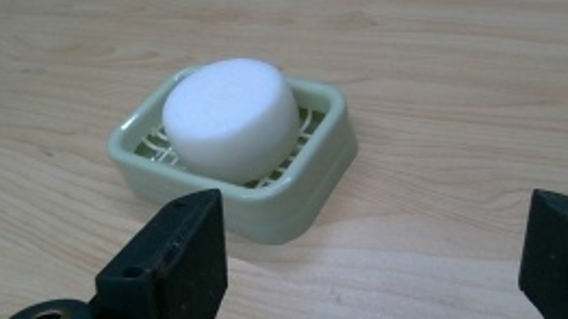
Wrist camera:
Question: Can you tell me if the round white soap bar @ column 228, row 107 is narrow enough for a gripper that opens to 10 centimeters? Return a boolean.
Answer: true

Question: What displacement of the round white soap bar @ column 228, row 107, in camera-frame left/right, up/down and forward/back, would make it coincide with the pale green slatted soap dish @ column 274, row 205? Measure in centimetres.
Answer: 2.3 centimeters to the right, 4.6 centimeters down, 0.9 centimeters back

